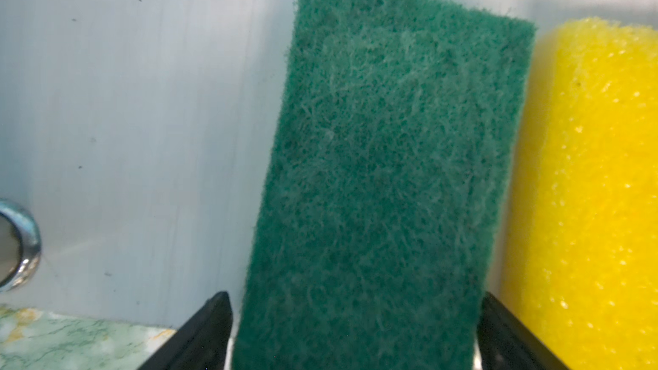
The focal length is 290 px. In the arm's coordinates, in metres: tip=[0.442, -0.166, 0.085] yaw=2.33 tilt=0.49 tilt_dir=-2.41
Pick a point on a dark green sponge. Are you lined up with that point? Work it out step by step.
Dark green sponge: pixel (388, 171)
Where the gripper would land: (348, 307)
Gap right in the image ≈ 0.012 m
Gap up in the image ≈ 0.043 m
Image right, in the arm's axes = (cos(yaw), sin(yaw)) = (cos(2.33), sin(2.33)) = (-0.688, 0.725)
Image up, in the arm's axes = (-sin(yaw), cos(yaw)) = (-0.725, -0.688)
Move = gap right × image right + gap up × image up = 0.012 × (-0.688, 0.725) + 0.043 × (-0.725, -0.688) = (-0.039, -0.021) m
Goal = tip + move = (0.442, -0.166) + (-0.039, -0.021) = (0.403, -0.187) m
Length of the move = √((-0.039)² + (-0.021)²) = 0.044 m
Lined up (within 0.02 m)? 0.044 ≥ 0.02, so no
